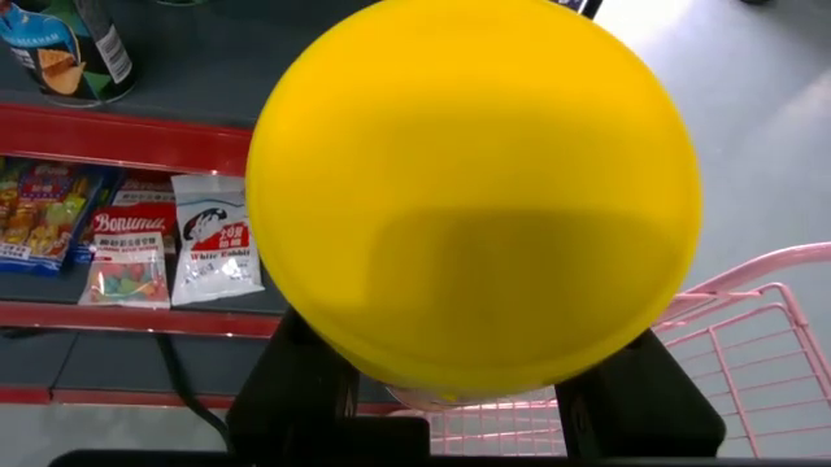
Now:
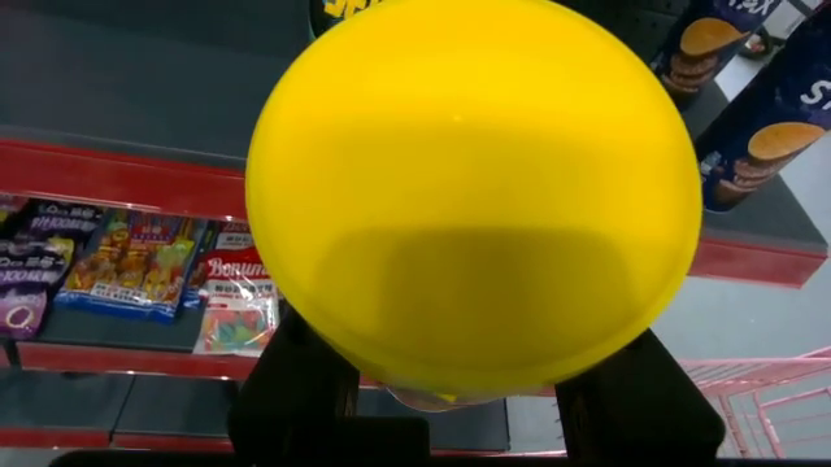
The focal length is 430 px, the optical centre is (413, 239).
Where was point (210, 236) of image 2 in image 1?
[107, 195]
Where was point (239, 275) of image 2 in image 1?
[125, 229]
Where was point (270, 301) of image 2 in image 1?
[154, 253]
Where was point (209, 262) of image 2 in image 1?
[97, 218]
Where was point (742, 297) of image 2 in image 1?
[712, 254]
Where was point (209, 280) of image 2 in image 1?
[96, 235]
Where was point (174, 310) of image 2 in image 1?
[60, 264]
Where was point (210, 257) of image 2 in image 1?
[98, 213]
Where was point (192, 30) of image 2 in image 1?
out of view
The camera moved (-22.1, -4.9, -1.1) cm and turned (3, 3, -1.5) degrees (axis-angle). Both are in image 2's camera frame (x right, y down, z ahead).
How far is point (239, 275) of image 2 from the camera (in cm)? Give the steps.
Same point in image 1: (125, 229)
Lens distortion: small
With the camera's turn undone = (125, 229) rotated by (-3, -3, 1.5) degrees = (91, 243)
Parallax in x = 91 - 239 = -148 px
Pixels from centre = 91 - 413 = -322 px
Depth = (focal length * move right - pixels from centre * move ahead) / parallax = (430 * (-22.1) - (-322) * (-1.1)) / (-148) = (-9503 - 354.2) / (-148) = -9857.2 / (-148) = 66.6 cm
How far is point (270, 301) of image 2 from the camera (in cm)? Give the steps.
Same point in image 1: (154, 253)
Lens distortion: small
With the camera's turn undone = (154, 253) rotated by (-3, -3, 1.5) degrees = (121, 269)
Parallax in x = 121 - 270 = -149 px
Pixels from centre = 121 - 413 = -292 px
Depth = (focal length * move right - pixels from centre * move ahead) / parallax = (430 * (-22.1) - (-292) * (-1.1)) / (-149) = (-9503 - 321.2) / (-149) = -9824.2 / (-149) = 65.9 cm
